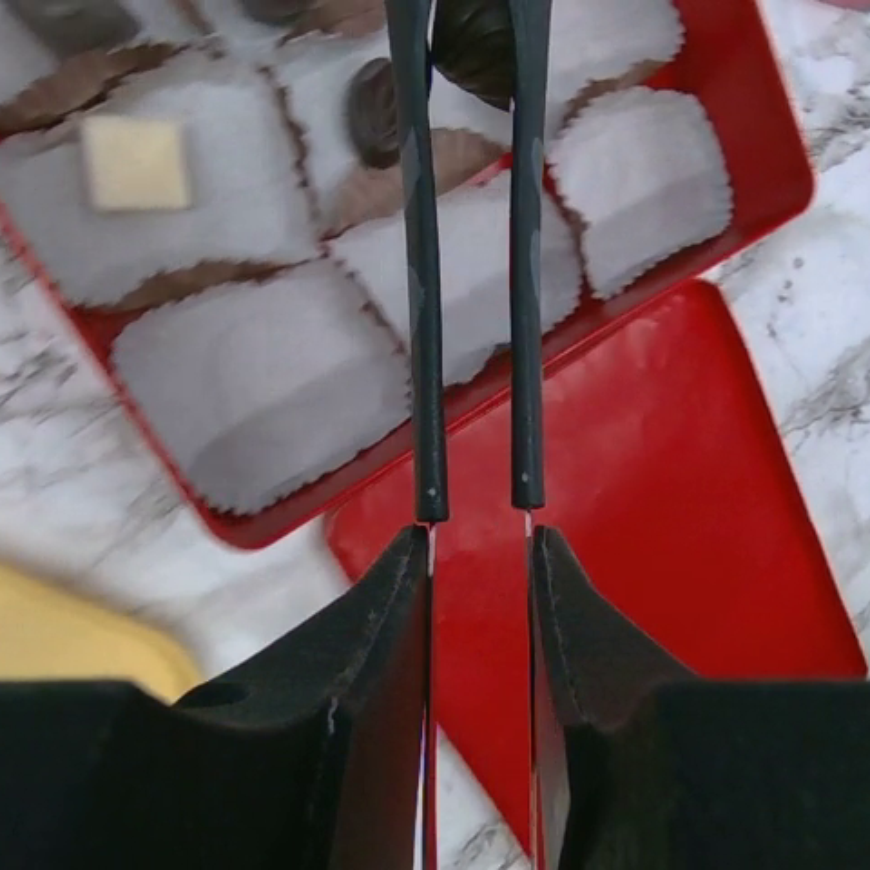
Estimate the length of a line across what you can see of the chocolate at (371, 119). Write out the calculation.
Actual size ≈ 3.5 cm
Edge pixels: (371, 60), (371, 167)
Size in the image = 167 - 60 = 107 px
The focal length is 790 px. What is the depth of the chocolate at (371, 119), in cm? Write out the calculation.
Distance = focal length · actual size / size in the image = 790 · 3.5 / 107 = 25.8 cm
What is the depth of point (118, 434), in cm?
26.5
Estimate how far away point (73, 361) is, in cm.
25.6
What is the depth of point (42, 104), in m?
0.224
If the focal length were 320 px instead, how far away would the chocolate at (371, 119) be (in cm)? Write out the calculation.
Distance = focal length · actual size / size in the image = 320 · 3.5 / 107 = 10.5 cm
